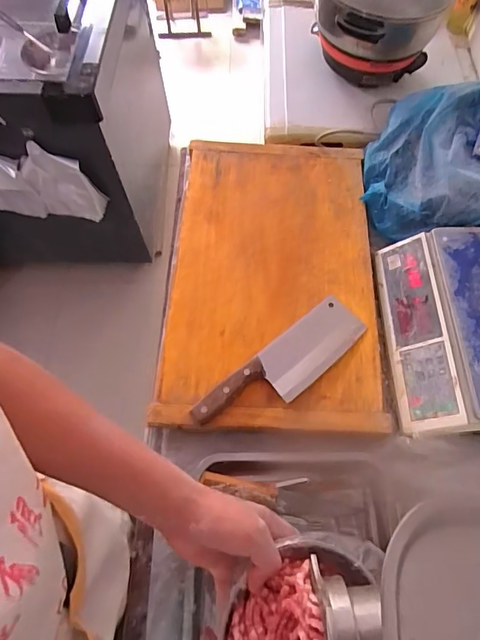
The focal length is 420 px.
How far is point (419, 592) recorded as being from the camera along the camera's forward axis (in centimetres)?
27.4

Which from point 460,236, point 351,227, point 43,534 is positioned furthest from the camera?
point 351,227

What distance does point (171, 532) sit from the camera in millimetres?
429

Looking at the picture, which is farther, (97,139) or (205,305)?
(97,139)

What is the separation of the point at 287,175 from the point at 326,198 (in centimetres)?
9.5

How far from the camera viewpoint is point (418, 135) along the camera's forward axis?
77.2cm

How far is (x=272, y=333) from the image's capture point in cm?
70.6

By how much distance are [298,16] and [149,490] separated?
123.5 centimetres

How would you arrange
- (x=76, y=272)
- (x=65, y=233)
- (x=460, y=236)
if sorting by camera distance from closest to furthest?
(x=460, y=236) → (x=65, y=233) → (x=76, y=272)

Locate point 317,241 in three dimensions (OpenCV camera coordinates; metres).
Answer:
(0.148, -0.150, 0.787)

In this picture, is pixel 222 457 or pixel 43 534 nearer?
pixel 43 534

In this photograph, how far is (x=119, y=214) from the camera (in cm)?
140.6

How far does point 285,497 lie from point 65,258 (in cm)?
129.8

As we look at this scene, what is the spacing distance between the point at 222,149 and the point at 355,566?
2.483ft

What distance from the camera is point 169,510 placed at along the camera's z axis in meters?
0.42

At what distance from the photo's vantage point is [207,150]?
0.87 m

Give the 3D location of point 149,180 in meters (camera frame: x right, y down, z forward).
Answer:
(-0.395, -0.616, 1.859)

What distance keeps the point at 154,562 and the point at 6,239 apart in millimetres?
1314

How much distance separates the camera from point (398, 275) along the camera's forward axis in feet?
2.42

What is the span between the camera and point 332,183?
83.8 cm

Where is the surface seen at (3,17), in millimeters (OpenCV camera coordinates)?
(-774, -996, 1394)

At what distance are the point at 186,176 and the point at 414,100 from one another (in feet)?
1.59
